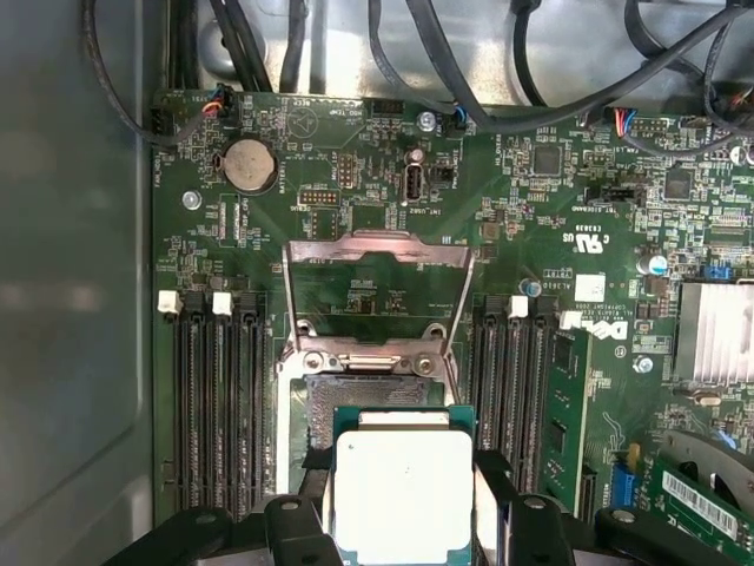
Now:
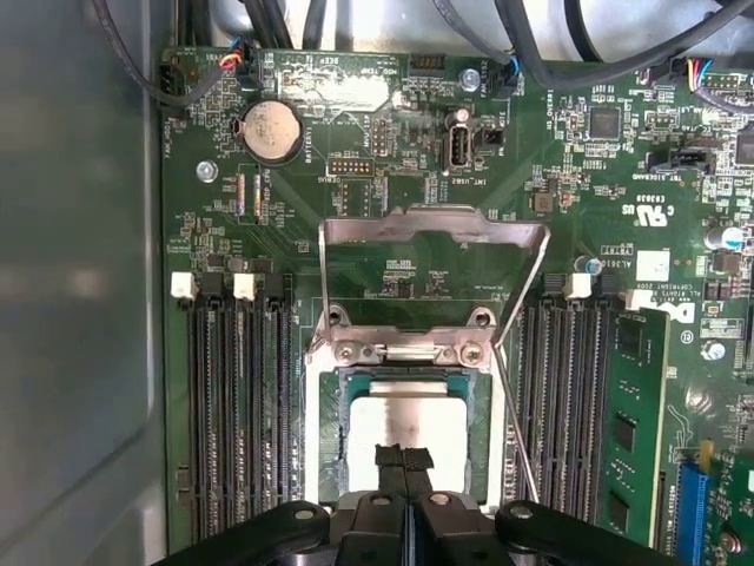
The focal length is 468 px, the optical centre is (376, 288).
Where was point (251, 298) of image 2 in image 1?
[228, 314]
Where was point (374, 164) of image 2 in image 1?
[340, 195]
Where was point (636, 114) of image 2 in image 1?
[576, 153]
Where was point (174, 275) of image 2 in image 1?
[161, 292]
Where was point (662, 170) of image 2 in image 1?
[598, 203]
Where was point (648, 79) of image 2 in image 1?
[586, 122]
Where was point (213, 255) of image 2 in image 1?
[197, 273]
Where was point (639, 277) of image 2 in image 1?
[577, 298]
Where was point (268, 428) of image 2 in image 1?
[243, 427]
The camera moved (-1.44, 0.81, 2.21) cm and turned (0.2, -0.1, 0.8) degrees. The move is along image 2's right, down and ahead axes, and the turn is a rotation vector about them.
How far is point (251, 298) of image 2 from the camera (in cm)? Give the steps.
Match in image 1: (228, 314)
Lens distortion: small
With the camera's turn undone = (228, 314) rotated by (-0.2, 0.1, -0.8) degrees = (229, 318)
Disparity in x = 229 − 251 = -22 px
Pixels from centre = 229 − 376 = -147 px
Depth = (focal length × move right − pixels from centre × move ahead) / disparity = (468 × (-1.44) − (-147) × 2.21) / (-22) = (-673.92 − (-324.87)) / (-22) = -349.05 / (-22) = 15.9 cm
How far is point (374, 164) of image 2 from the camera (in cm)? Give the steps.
Match in image 1: (340, 195)
Lens distortion: small
With the camera's turn undone = (340, 195) rotated by (-0.2, 0.1, -0.8) degrees = (340, 197)
Disparity in x = 340 − 374 = -34 px
Pixels from centre = 340 − 376 = -36 px
Depth = (focal length × move right − pixels from centre × move ahead) / disparity = (468 × (-1.44) − (-36) × 2.21) / (-34) = (-673.92 − (-79.56)) / (-34) = -594.36 / (-34) = 17.5 cm
